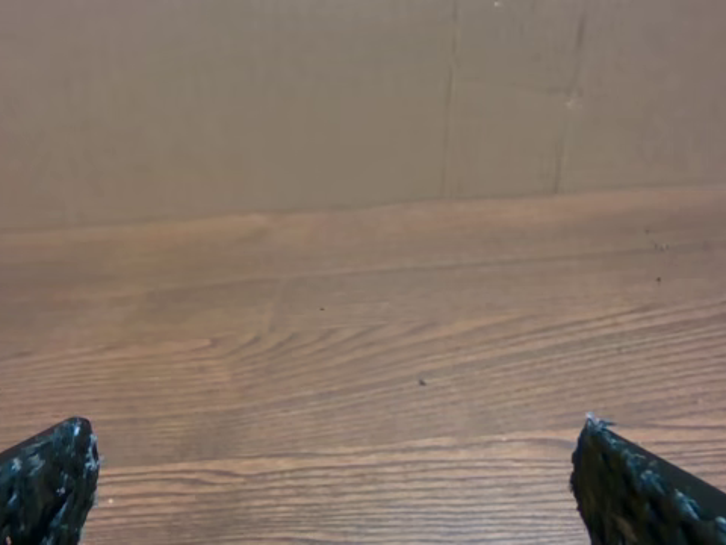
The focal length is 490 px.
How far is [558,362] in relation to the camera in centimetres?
36.4

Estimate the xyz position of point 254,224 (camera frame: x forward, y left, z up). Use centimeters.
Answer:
(58.9, 13.1, 5.7)

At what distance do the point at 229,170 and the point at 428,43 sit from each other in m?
0.274

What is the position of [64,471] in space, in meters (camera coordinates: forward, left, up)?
(0.082, 0.051, -0.034)

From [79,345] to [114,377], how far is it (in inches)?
2.42

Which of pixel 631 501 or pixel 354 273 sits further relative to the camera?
pixel 354 273

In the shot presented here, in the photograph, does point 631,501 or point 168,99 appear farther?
point 168,99

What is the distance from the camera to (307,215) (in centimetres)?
60.5

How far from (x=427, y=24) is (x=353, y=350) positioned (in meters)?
0.374

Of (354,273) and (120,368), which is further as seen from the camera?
(354,273)

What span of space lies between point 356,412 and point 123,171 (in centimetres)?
44.0

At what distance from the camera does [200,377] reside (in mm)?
359

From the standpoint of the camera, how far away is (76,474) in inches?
3.37

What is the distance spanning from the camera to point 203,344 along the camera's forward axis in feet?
1.290

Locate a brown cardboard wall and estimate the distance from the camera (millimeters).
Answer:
(341,105), 571 millimeters

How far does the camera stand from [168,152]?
57.7 centimetres

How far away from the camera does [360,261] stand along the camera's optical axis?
19.88 inches

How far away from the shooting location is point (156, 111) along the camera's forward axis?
55.4 cm
